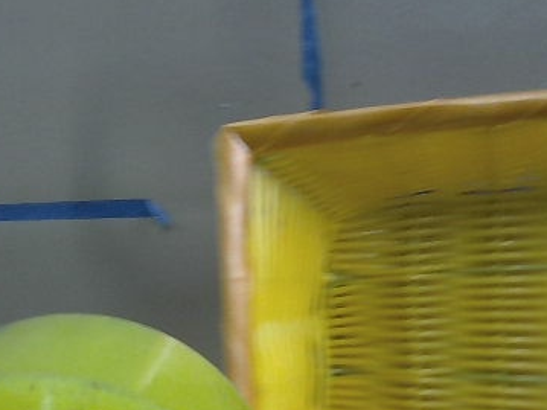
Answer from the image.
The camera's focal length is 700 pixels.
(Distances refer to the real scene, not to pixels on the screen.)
The spot at pixel x=140, y=343 lies at a distance from the spot at pixel x=319, y=296 of about 21 cm.
Measured point to point, the spot at pixel x=115, y=112 and the spot at pixel x=247, y=218 are 13 cm apart.
How much farther the spot at pixel x=438, y=64 is than the spot at pixel x=247, y=218 from the camera: 5 cm.
How much farther the spot at pixel x=115, y=112 is than the spot at pixel x=140, y=343 from the camera: 25 cm.
The spot at pixel x=541, y=375 has a depth from the camera of 32 cm.
The spot at pixel x=319, y=296 lies at roughly 33 cm from the camera.
From the spot at pixel x=541, y=375 to the spot at pixel x=438, y=64 it is 15 cm.
